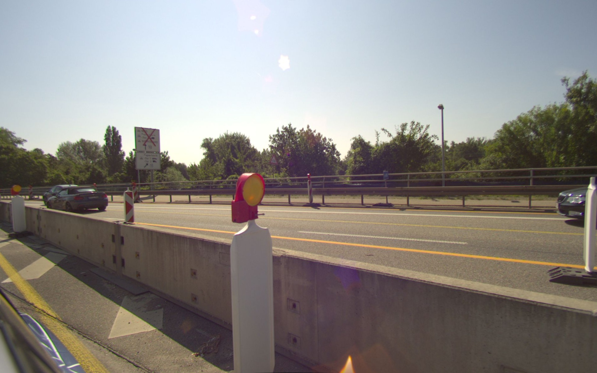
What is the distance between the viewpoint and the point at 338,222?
1036 cm

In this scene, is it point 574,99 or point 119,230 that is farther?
point 574,99

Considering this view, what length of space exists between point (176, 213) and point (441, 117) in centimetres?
1459

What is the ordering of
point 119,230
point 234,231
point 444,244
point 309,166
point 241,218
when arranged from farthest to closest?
point 309,166 → point 241,218 → point 119,230 → point 234,231 → point 444,244

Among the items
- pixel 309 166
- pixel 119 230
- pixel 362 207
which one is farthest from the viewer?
pixel 309 166

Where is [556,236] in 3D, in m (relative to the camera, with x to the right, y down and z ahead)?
(5.71, 1.08, 6.75)

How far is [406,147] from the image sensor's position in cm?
1734

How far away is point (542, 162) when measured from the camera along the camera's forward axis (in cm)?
1410

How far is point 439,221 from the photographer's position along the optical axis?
374 inches

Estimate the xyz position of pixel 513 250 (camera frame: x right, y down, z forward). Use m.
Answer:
(4.09, 1.17, 5.79)

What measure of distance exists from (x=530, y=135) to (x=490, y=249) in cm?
1243

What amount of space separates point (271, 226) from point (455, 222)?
18.3ft

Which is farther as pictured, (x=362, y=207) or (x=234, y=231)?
(x=362, y=207)

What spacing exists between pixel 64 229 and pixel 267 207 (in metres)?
10.5

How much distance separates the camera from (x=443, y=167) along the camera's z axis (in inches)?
617

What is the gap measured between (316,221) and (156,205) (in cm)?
1577

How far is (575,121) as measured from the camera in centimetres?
1342

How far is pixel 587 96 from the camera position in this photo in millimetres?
13629

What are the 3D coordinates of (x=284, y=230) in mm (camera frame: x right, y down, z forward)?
(-291, 1319, 9251)

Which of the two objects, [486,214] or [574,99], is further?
[574,99]

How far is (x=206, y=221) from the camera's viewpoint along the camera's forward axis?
12.3m

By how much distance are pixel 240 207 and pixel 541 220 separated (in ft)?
43.5

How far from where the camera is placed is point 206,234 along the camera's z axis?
9123 mm
